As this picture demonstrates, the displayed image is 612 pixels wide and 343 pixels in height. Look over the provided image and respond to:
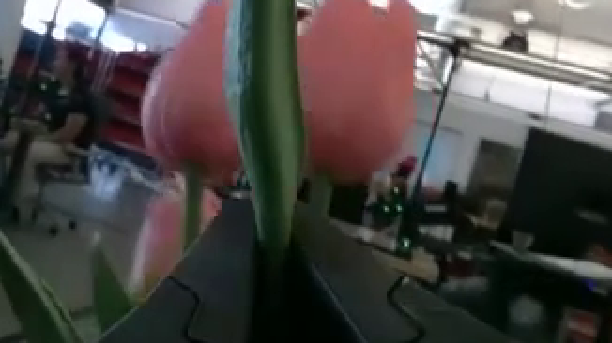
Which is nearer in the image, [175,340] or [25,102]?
[175,340]

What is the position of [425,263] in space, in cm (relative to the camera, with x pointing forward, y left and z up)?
(251.1, -45.4, -35.5)

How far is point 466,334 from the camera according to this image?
0.213 feet

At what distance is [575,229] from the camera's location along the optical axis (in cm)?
281.9

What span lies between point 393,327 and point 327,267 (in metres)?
0.016

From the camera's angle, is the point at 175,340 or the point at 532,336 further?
the point at 532,336

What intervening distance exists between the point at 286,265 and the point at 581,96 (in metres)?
5.565

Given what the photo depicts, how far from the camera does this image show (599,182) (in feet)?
9.242

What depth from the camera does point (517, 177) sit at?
9.205 ft

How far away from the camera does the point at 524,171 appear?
2805 mm

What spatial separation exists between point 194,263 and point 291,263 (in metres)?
0.017

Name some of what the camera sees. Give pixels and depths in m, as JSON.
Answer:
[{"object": "pale tulip", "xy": [267, 77], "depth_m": 0.083}]

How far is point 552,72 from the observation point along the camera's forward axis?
5.131 metres

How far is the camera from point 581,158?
2814 mm

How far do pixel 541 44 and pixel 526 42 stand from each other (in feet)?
0.435

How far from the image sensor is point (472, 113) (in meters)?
4.996

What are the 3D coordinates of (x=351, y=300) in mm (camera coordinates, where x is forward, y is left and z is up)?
(71, -5, -14)

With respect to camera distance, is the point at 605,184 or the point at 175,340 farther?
the point at 605,184
